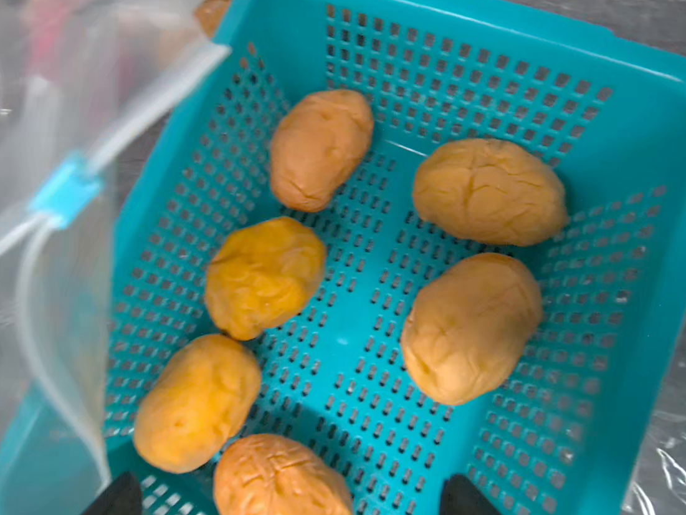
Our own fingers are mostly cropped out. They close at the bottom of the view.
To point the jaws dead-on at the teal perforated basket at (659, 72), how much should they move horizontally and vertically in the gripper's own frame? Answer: 168 millimetres to the right / 71 millimetres up.
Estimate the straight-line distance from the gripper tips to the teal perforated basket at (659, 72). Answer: Roughly 236 millimetres.
